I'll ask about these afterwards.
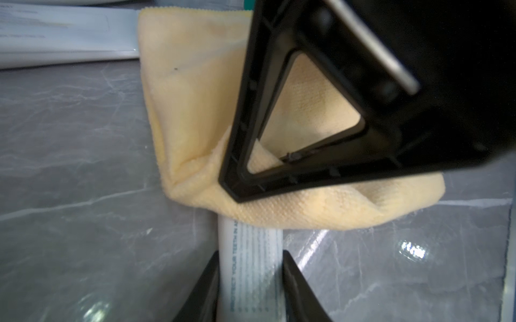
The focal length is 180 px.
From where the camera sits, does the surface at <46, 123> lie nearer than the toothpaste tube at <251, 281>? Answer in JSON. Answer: {"answer": false}
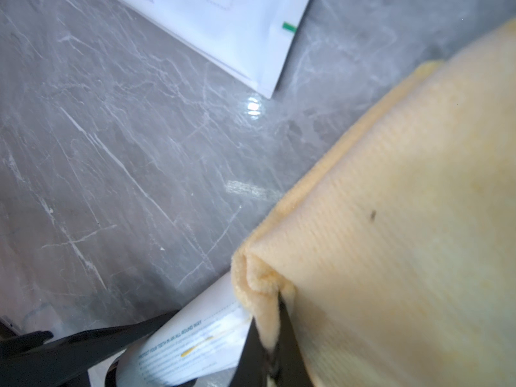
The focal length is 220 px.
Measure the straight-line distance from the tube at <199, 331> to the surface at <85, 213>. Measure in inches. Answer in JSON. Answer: {"answer_in": 5.5}
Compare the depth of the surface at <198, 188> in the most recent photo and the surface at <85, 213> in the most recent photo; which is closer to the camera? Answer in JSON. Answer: {"answer": "surface at <198, 188> in the most recent photo"}
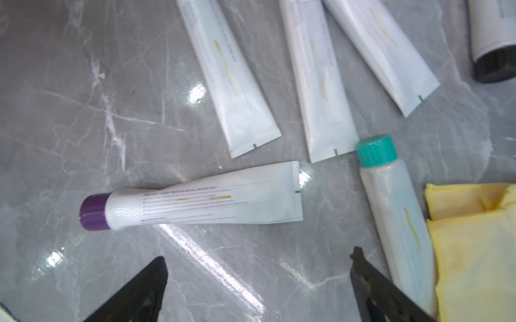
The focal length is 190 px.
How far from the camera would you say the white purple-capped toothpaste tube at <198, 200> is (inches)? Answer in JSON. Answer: {"answer_in": 6.5}
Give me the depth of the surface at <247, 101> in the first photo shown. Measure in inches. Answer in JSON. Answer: {"answer_in": 2.4}
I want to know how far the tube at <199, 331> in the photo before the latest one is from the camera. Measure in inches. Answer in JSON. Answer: {"answer_in": 4.5}
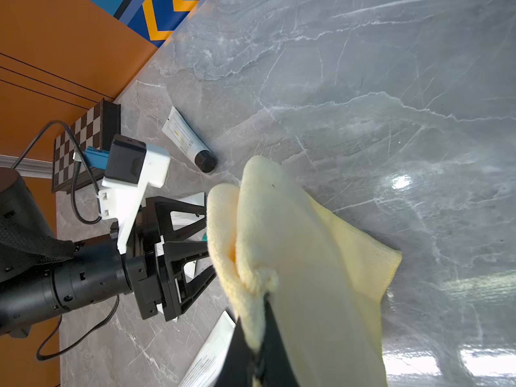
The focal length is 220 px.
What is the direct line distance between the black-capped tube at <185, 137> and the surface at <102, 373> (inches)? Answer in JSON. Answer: {"answer_in": 20.7}
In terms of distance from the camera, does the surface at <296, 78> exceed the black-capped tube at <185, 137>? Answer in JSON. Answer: {"answer": false}
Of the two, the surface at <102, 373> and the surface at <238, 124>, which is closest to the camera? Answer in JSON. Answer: {"answer": "surface at <238, 124>"}
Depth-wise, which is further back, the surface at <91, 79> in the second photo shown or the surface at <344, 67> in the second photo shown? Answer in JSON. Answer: {"answer": "surface at <91, 79> in the second photo shown"}
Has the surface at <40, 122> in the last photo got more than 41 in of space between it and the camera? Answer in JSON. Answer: {"answer": false}
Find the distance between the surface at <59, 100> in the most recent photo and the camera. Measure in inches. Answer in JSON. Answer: {"answer_in": 21.6}
